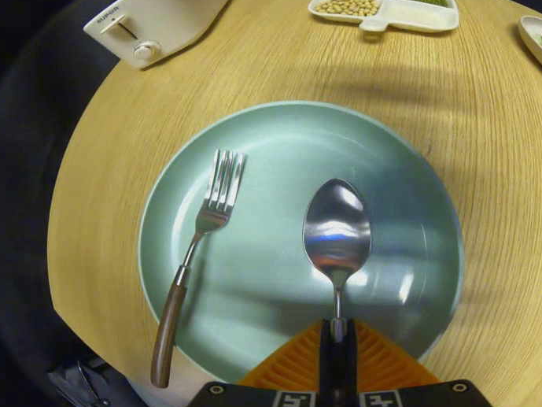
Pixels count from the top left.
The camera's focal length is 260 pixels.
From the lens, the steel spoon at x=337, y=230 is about 14.9 centimetres away.
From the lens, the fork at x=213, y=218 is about 18.9 centimetres away.
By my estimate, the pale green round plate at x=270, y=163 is 18.1 centimetres from the camera.
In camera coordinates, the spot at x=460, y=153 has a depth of 14.4 centimetres.
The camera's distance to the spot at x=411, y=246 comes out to 13.4 centimetres.
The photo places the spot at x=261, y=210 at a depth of 18.0 centimetres.
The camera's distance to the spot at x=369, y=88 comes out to 18.1 centimetres.
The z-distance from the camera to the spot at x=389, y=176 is 14.5 centimetres.
